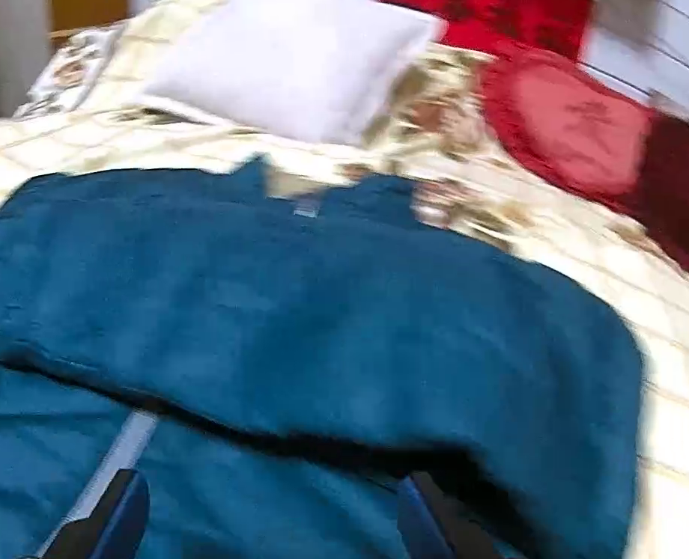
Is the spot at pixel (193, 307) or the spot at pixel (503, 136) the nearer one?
the spot at pixel (193, 307)
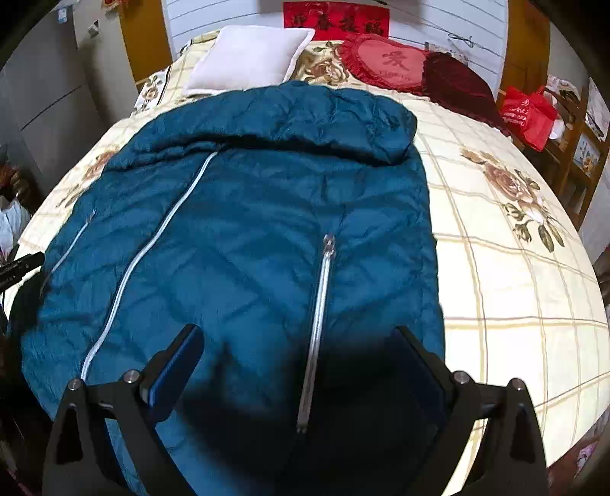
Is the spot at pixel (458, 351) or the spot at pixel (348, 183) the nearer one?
the spot at pixel (458, 351)
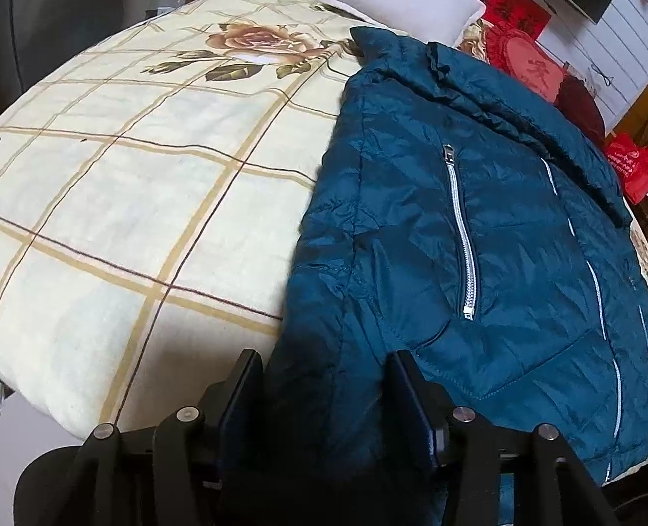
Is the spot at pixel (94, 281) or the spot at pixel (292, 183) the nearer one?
the spot at pixel (94, 281)
